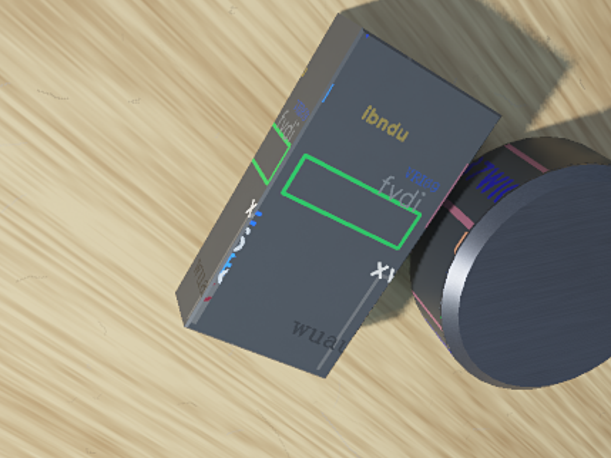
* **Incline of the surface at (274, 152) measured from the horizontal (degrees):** 90
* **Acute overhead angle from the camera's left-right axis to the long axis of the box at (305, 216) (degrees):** 58
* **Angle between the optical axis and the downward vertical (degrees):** 30
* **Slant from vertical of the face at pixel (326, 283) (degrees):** 90
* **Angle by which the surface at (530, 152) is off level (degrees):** 90
